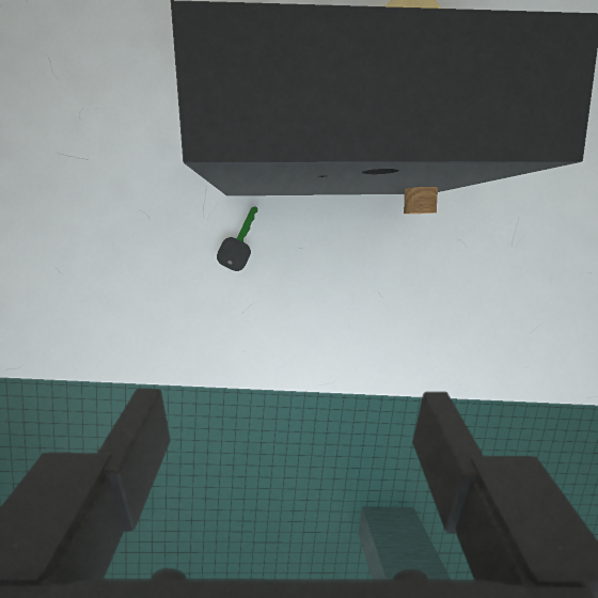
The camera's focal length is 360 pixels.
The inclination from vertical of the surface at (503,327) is 90 degrees.
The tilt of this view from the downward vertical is 12 degrees.
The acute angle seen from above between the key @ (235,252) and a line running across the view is 63 degrees.
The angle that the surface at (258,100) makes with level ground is 0 degrees.
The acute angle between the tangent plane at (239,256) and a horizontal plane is 0 degrees.
